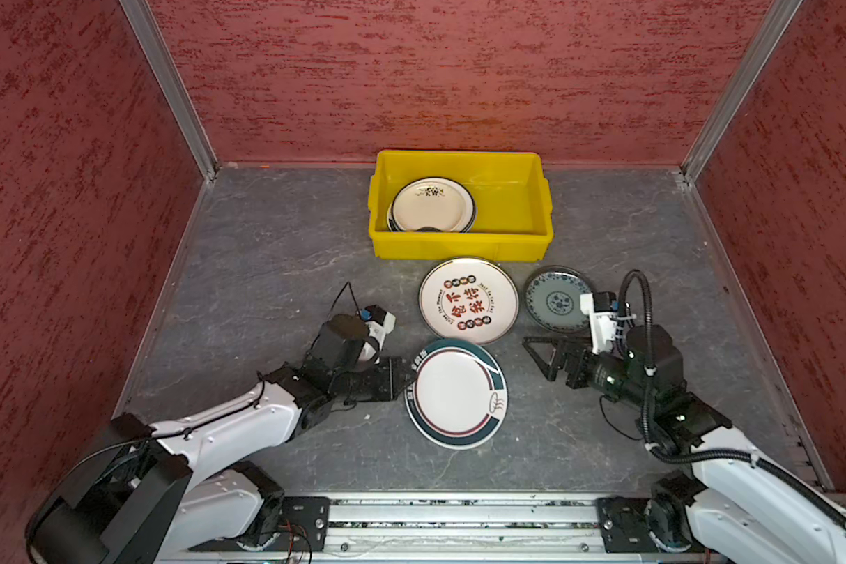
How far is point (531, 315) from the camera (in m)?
0.977
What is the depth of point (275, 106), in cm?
115.2
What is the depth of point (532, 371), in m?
0.916
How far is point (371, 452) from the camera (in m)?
0.826
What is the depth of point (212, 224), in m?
1.132
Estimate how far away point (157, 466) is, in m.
0.432
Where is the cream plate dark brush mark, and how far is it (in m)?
(421, 203), 1.112 m
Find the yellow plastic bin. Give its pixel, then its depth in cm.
(513, 203), 115.0 cm
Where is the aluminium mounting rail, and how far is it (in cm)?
(337, 549), 73.4 cm
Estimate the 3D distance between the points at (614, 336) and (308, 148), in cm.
83.2
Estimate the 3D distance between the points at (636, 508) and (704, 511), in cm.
16.4
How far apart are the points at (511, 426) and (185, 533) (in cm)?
51.0
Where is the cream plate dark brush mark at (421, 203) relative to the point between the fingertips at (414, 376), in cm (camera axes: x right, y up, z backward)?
0.9, 29.8, -25.5
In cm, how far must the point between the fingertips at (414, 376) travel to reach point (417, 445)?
10.9
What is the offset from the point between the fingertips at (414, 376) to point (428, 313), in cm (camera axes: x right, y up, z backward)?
2.5, 8.3, -11.8
